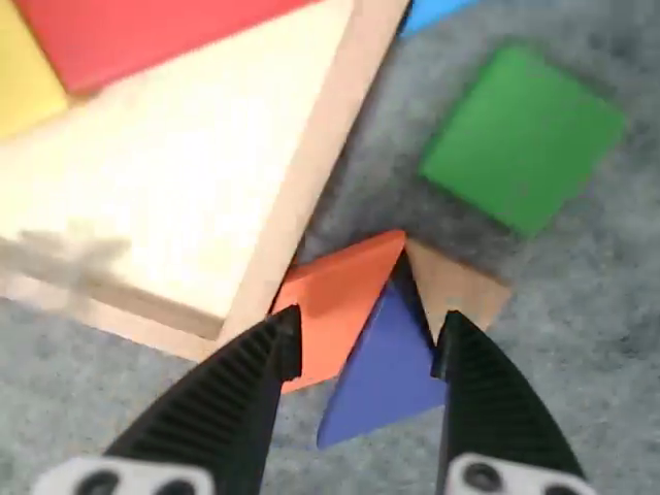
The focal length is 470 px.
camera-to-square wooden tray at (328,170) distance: 11.3 centimetres.
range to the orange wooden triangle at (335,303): 13.2 centimetres.
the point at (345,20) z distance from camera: 10.5 centimetres.
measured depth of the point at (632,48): 10.8 centimetres.
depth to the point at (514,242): 13.0 centimetres.
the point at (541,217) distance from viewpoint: 11.6 centimetres.
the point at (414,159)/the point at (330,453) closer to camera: The point at (414,159).
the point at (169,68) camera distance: 11.0 centimetres.
